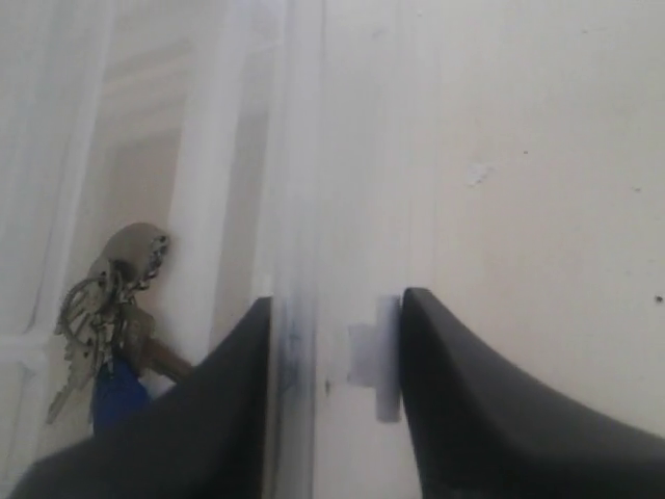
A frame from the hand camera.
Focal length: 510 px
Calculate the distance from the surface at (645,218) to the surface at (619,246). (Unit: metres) About 0.013 metres.
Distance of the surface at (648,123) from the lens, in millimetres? About 193 millimetres.
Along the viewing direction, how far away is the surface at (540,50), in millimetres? About 222 millimetres.
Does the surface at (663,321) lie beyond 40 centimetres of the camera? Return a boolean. False
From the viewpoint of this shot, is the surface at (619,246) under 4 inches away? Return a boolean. False
